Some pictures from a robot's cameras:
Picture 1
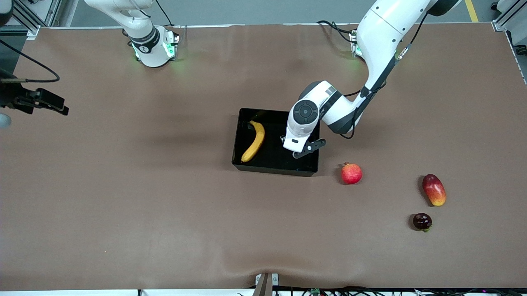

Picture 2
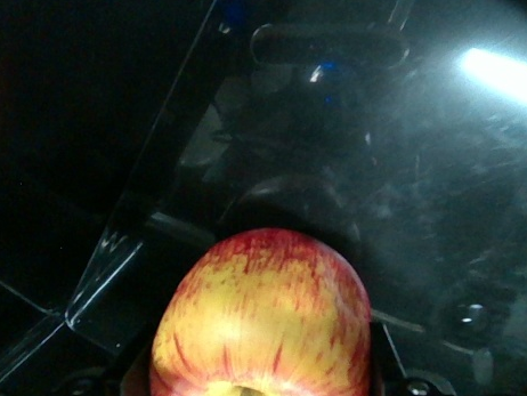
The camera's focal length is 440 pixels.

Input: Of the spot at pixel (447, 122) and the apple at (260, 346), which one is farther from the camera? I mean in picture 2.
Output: spot at pixel (447, 122)
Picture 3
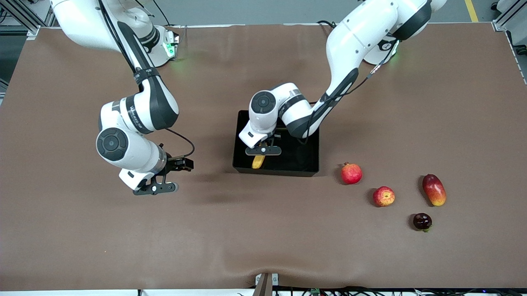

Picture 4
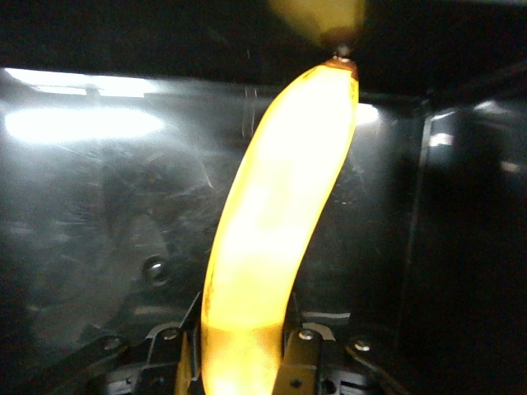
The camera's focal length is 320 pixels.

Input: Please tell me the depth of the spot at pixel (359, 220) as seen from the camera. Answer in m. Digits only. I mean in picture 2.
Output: 0.171
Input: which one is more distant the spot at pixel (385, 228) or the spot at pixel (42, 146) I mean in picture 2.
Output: spot at pixel (385, 228)
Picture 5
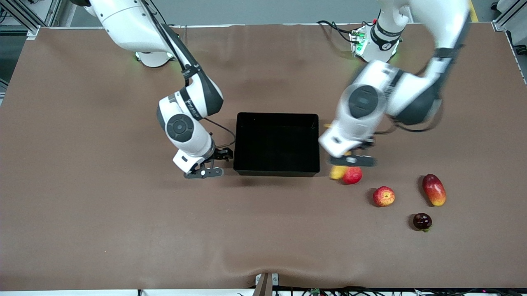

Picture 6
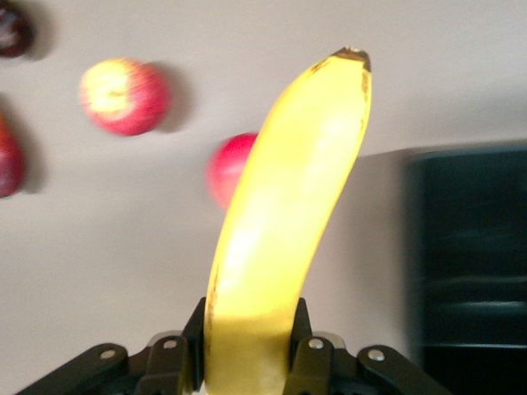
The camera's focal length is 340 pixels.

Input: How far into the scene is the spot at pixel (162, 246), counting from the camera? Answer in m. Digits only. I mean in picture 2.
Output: 0.190
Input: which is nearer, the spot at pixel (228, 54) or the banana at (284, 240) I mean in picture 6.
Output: banana at (284, 240)
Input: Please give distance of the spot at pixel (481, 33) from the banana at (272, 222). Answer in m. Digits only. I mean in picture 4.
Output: 0.095
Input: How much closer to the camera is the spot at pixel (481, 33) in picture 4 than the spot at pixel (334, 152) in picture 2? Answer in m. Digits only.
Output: 0.059
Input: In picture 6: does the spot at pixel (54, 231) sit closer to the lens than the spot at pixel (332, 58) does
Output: No
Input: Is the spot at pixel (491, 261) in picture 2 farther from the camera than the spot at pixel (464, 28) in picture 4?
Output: Yes
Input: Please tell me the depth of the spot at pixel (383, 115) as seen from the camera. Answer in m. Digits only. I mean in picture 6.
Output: 0.325
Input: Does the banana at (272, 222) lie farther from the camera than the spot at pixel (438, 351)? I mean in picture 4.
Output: No
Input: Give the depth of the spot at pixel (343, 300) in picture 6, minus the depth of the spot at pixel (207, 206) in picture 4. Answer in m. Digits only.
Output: 0.205
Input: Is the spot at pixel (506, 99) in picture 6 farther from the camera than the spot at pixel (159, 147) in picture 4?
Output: Yes
